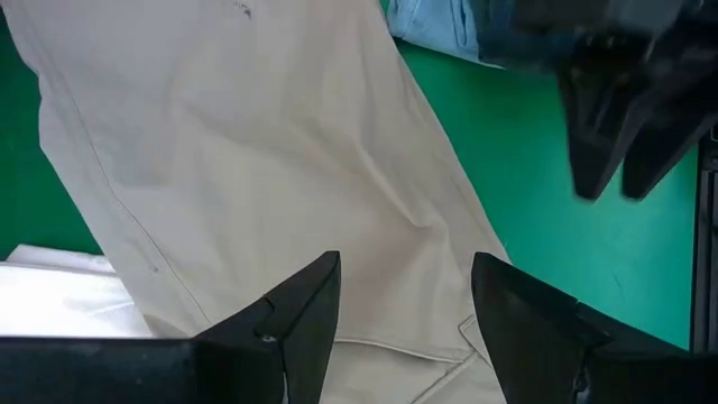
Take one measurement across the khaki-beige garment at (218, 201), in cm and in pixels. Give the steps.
Actual span ≈ 30.7 cm
Endpoints: (75, 201), (478, 201)
Span in the image = 478 - 75 = 403 px
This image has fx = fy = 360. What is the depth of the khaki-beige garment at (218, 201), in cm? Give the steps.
Depth = focal length * actual span / span in the image = 360 * 30.7 / 403 = 27.4 cm
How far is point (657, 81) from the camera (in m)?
0.162
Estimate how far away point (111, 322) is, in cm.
24.4
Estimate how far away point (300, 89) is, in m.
0.290
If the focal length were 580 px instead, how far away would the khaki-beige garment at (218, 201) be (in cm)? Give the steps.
Depth = focal length * actual span / span in the image = 580 * 30.7 / 403 = 44.2 cm
